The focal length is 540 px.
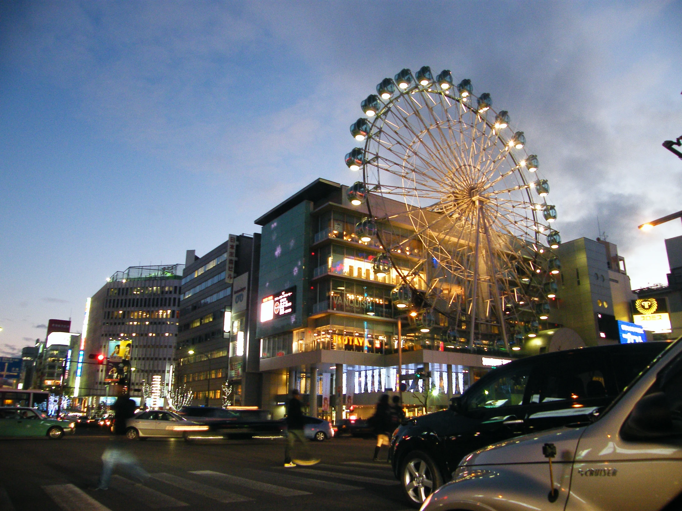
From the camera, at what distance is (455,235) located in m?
36.8

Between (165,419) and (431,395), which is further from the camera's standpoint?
(431,395)

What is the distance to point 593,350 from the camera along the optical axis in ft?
20.4

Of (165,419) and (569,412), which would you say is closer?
(569,412)

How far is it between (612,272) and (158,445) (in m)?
71.6

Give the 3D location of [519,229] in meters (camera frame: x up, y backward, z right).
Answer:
(1.69, -34.50, 11.49)

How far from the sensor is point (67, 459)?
15.0m

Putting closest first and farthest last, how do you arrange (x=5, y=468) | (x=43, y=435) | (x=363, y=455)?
(x=5, y=468), (x=363, y=455), (x=43, y=435)

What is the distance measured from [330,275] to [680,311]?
1988 inches

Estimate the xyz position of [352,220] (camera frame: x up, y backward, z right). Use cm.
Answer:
(373, -5688, 125)

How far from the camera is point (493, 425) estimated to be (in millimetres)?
6500

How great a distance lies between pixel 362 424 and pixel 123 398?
28.9 m

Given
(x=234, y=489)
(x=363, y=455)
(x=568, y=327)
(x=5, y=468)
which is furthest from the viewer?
(x=568, y=327)

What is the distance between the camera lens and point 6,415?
82.4 feet

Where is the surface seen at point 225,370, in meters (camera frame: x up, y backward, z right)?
(-15.46, -72.25, -15.50)

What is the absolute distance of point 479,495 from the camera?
296 cm

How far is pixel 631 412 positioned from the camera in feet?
8.59

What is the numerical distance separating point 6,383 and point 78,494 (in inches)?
2190

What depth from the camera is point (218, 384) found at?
73.7 meters

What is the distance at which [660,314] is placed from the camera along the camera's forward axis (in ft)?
187

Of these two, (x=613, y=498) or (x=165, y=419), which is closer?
(x=613, y=498)

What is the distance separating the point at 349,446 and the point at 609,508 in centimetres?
2166

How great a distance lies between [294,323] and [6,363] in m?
26.5
